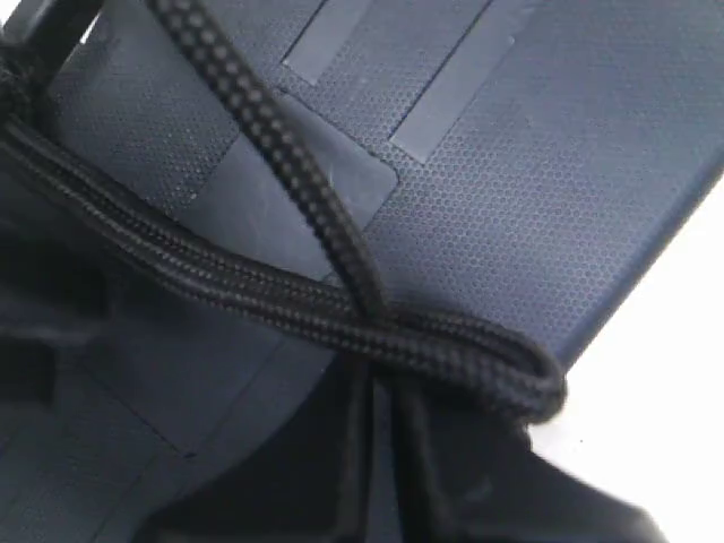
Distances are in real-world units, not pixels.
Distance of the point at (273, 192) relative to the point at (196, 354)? 0.049 m
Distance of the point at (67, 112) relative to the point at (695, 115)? 0.166 m
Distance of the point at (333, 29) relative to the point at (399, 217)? 0.054 m
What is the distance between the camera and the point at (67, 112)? About 0.161 m from the camera.
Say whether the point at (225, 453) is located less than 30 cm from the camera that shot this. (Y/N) Y.
